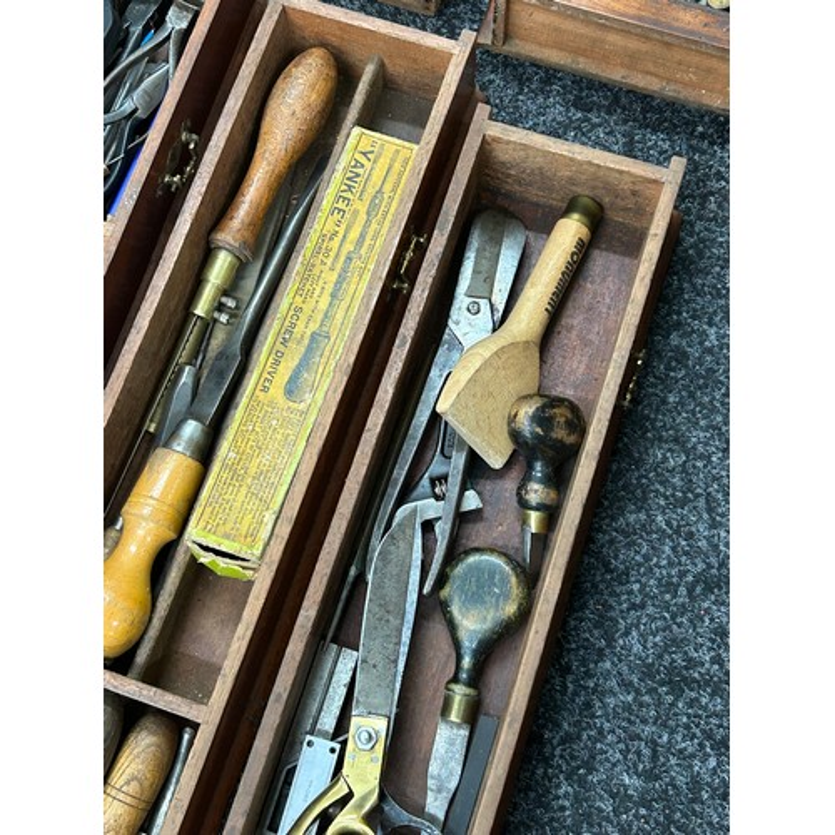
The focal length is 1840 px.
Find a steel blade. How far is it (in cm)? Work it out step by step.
Position in the image: (386, 617)
Endpoints: (371, 713), (408, 506)
Apparent span = √((408 - 371)² + (713 - 506)²) = 210 px
True span ≈ 12.3 cm
Depth = focal length · true span / apparent span = 1840 · 12.3 / 210 = 107.8 cm
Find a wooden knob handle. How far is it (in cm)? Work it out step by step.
Position in the image: (279, 146)
Endpoints: (229, 251), (324, 49)
Apparent span = √((324 - 229)² + (251 - 49)²) = 223 px
True span ≈ 13.8 cm
Depth = focal length · true span / apparent span = 1840 · 13.8 / 223 = 113.9 cm
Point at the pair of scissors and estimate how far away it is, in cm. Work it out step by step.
Position in the image: (456, 336)
Endpoints: (423, 590), (500, 209)
Apparent span = √((500 - 423)² + (590 - 209)²) = 389 px
True span ≈ 24.0 cm
Depth = focal length · true span / apparent span = 1840 · 24.0 / 389 = 113.5 cm
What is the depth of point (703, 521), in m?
1.197
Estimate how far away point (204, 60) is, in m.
1.130
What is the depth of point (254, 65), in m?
1.127
